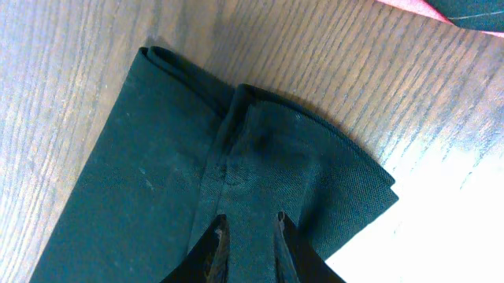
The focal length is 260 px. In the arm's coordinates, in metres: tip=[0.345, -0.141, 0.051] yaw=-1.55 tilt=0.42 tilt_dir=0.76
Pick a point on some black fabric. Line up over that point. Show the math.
Black fabric: at (473, 14)
Going straight down, the gripper lands at: (278, 187)
Offset right in the image ≈ 0.083 m
Offset up in the image ≈ 0.086 m
Image right, in the arm's axes = (cos(yaw), sin(yaw)) = (cos(-1.55), sin(-1.55)) = (0.021, -1.000)
Image up, in the arm's axes = (-sin(yaw), cos(yaw)) = (1.000, 0.021)
Move = offset right × image right + offset up × image up = 0.083 × (0.021, -1.000) + 0.086 × (1.000, 0.021) = (0.088, -0.081) m
New position = tip + move = (0.345, -0.141) + (0.088, -0.081) = (0.433, -0.222) m
Length of the move = √(0.088² + (-0.081)²) = 0.120 m
Already lined up (within 0.02 m)? 0.120 ≥ 0.02, so no
